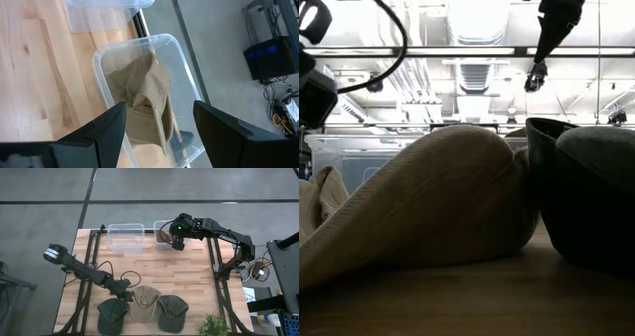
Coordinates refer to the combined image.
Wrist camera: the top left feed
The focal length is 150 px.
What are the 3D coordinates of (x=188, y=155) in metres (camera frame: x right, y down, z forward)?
(0.078, 0.144, 0.300)

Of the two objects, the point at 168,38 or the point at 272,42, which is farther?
the point at 272,42

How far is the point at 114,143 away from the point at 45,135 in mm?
314

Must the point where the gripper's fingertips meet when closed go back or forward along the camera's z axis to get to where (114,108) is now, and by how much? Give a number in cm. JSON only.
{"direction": "back", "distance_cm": 1.8}

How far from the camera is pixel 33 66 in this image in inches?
12.76

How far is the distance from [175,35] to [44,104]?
1.586 m

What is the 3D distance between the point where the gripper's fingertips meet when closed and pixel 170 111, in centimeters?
21.5

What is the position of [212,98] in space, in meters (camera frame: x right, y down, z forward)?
(0.751, 0.184, 1.804)

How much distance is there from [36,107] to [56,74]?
0.080m

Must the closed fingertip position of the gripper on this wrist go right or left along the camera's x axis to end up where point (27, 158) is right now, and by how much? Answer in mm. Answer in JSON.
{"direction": "left", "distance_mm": 38}

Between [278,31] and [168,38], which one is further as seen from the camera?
[278,31]

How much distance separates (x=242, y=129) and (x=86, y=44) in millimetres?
397

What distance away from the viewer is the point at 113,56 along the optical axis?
27.6cm

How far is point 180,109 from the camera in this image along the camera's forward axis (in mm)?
376

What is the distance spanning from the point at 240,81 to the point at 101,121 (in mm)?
2440

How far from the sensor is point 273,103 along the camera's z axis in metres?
2.431

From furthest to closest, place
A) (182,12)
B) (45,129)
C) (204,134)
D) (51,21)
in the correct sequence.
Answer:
1. (182,12)
2. (51,21)
3. (45,129)
4. (204,134)

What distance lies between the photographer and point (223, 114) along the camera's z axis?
0.269 ft

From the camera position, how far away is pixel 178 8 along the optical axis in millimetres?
1811

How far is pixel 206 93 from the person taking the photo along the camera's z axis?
177.0 centimetres

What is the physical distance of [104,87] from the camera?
0.244 meters

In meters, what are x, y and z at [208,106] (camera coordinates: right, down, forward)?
(0.036, 0.014, 0.093)

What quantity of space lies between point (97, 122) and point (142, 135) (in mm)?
288

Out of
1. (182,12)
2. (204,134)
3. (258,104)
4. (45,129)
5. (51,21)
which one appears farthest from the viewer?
(258,104)

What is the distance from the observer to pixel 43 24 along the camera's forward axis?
0.348 meters

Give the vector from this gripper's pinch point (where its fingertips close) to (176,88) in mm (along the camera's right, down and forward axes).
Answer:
(54, -6, 258)

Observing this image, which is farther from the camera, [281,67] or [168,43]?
[281,67]
